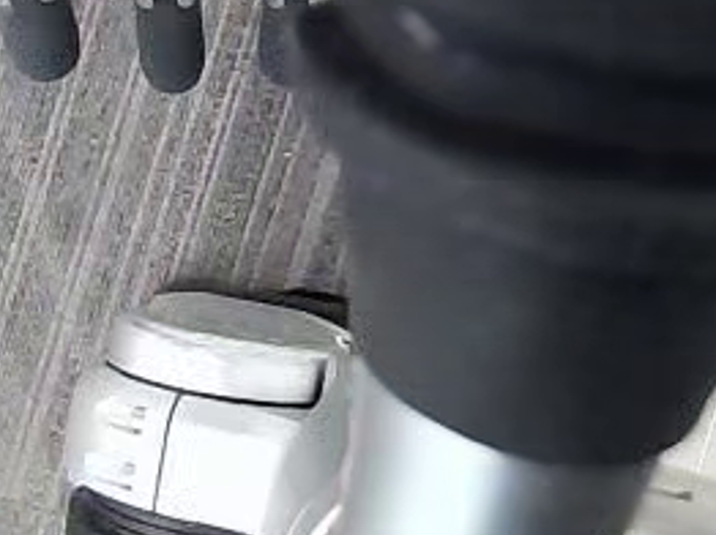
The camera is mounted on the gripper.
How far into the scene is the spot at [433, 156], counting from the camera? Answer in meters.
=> Approximately 0.072 m.
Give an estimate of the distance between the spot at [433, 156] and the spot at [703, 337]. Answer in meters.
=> Approximately 0.033 m.
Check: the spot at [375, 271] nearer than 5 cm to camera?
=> Nope.
